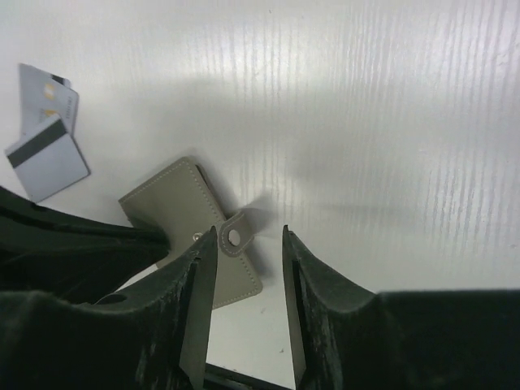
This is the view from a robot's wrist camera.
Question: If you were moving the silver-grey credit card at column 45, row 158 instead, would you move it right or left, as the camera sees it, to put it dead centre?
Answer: right

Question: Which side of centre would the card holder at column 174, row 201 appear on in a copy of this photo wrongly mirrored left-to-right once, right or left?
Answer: right

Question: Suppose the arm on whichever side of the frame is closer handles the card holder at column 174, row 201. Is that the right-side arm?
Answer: no

